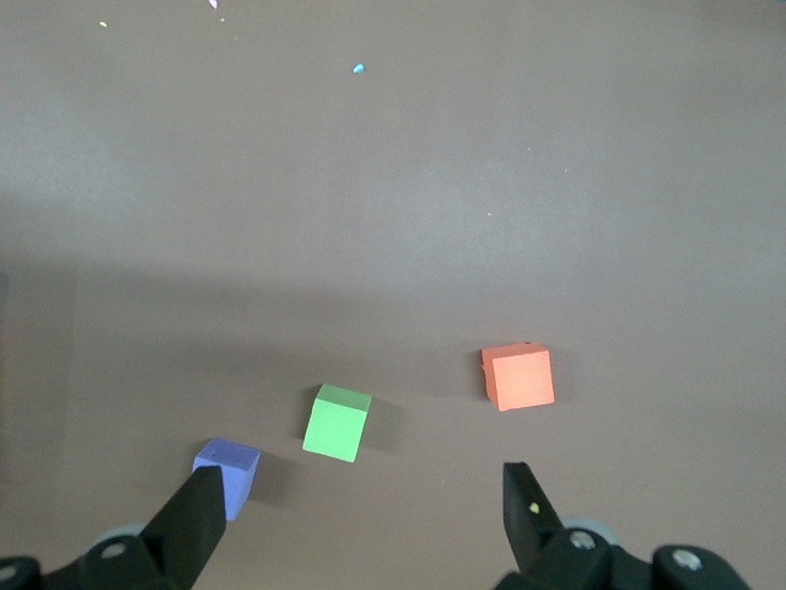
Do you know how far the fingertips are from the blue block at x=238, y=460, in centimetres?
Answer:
~42.7 cm
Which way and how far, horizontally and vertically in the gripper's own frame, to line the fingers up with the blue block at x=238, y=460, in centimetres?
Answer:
Left: 16.4 cm, down: 16.8 cm
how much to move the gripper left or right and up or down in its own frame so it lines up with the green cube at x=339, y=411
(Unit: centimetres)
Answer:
Left: 4.7 cm, down: 10.3 cm
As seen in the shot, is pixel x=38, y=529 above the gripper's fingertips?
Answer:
No
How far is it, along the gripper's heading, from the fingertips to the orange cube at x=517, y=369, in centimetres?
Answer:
~33.8 cm
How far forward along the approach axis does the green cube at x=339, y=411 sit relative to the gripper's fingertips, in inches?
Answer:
~13.4 in
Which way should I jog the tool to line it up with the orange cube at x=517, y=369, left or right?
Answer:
Right
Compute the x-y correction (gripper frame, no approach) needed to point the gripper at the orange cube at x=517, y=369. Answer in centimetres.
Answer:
Right: 14.4 cm, down: 5.7 cm
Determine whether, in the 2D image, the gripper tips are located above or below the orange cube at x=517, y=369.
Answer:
Below
